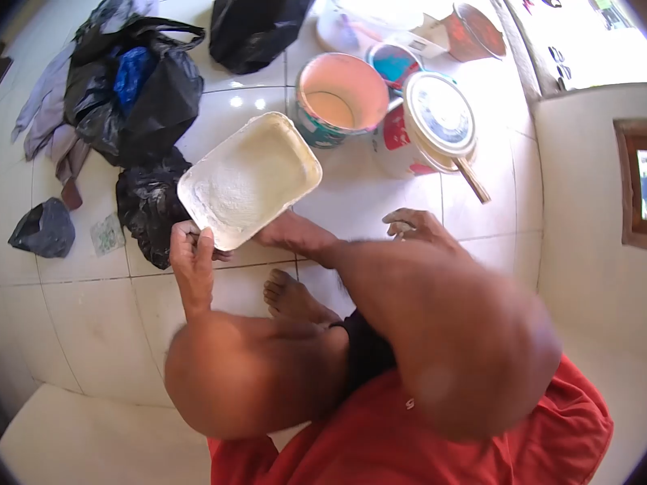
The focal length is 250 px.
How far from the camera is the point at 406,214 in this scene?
1.330ft

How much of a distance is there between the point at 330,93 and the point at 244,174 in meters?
0.30

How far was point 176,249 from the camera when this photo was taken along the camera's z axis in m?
0.29

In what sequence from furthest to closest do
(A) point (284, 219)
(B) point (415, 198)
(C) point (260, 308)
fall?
1. (B) point (415, 198)
2. (C) point (260, 308)
3. (A) point (284, 219)

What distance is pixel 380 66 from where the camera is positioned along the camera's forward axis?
495 millimetres

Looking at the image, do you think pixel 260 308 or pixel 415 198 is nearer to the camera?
pixel 260 308

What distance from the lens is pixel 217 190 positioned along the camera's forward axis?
383 millimetres

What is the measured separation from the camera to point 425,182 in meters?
0.59

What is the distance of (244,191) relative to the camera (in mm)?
388

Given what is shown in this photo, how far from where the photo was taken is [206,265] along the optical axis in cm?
30.6

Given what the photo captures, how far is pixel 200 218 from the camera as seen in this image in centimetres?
33.8

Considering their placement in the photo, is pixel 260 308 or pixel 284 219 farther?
pixel 260 308

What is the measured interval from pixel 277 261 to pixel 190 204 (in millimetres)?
235

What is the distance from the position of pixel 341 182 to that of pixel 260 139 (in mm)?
237

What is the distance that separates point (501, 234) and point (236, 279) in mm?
837

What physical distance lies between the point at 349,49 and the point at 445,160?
34.6cm

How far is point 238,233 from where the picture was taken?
413 millimetres

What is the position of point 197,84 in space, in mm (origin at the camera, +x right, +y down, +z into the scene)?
(-260, -331, 393)

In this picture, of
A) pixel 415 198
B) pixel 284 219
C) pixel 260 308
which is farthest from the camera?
pixel 415 198

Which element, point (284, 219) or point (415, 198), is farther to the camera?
point (415, 198)

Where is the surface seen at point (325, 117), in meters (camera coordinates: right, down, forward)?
(0.004, -0.302, 0.549)

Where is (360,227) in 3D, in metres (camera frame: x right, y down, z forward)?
(0.088, -0.036, 0.586)

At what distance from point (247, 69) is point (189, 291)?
0.48 m
